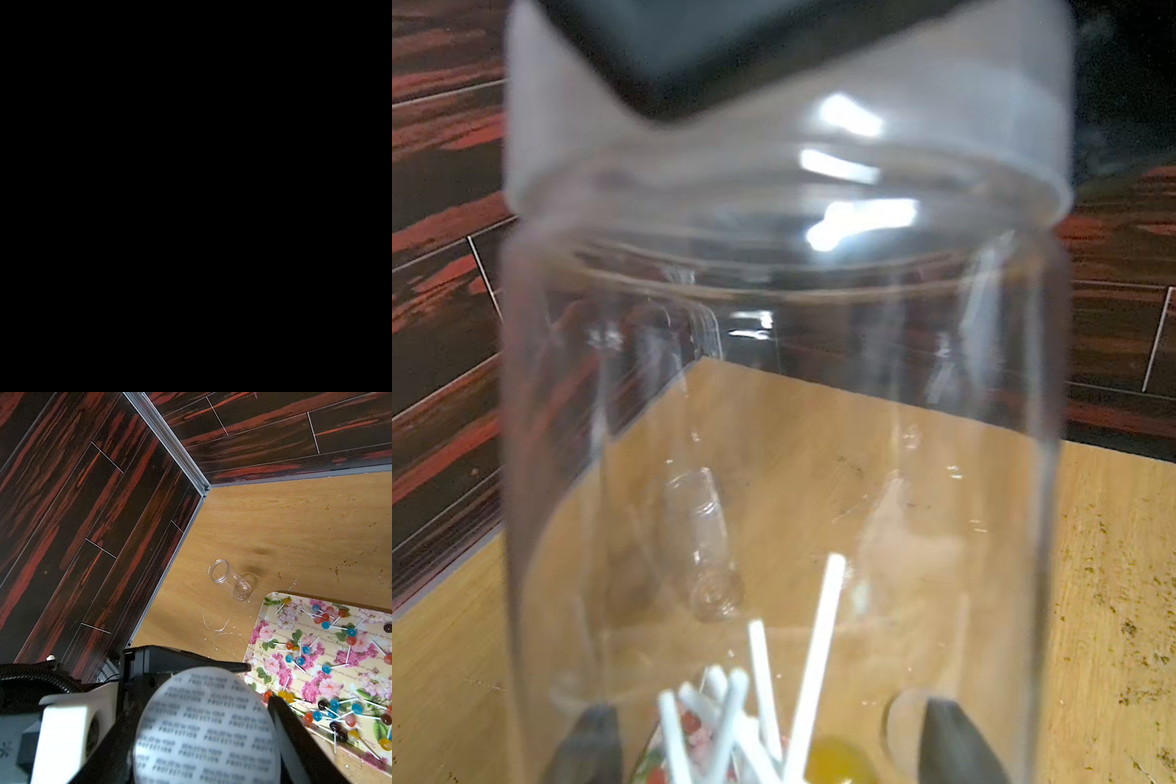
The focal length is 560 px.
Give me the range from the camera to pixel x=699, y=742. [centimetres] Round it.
9
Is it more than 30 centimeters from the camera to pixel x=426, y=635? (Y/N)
Y
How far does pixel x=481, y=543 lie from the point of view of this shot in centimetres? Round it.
57
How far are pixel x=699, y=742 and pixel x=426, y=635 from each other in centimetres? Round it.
52
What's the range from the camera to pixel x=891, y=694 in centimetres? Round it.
9
